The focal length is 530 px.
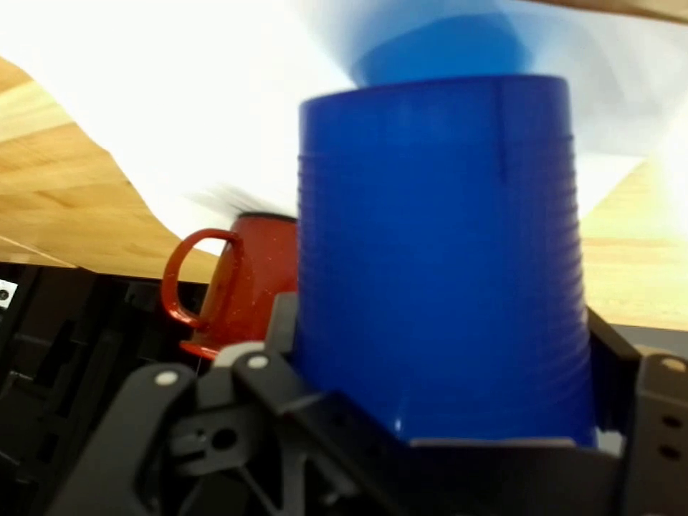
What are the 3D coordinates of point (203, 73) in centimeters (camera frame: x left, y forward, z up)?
(4.6, 17.3, 6.1)

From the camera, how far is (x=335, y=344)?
0.12 m

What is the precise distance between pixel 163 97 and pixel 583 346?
16.3cm

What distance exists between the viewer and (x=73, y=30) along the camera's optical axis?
0.17 meters

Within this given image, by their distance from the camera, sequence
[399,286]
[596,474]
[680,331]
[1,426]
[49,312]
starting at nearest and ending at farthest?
[596,474] → [399,286] → [680,331] → [1,426] → [49,312]

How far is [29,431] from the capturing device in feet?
3.65

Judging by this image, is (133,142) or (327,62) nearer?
(327,62)

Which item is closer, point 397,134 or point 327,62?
point 397,134

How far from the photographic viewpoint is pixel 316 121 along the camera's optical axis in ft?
0.39

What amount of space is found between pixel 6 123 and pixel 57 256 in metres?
0.41

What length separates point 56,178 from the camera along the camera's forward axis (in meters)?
0.33

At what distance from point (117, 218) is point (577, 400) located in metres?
0.35

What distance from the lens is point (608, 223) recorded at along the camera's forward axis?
0.20 metres

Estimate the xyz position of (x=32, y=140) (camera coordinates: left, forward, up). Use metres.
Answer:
(0.164, 0.273, 0.062)

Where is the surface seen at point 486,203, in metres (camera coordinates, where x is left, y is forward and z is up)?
(-0.028, 0.106, 0.011)

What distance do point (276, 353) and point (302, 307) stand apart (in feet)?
0.05

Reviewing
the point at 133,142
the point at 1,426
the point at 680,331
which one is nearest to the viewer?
the point at 133,142

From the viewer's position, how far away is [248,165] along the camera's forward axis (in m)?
0.23

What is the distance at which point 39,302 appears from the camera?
1381mm

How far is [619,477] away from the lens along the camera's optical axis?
80mm

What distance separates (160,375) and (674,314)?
272 mm

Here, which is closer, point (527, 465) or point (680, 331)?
point (527, 465)

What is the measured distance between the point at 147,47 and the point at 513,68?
0.11 m
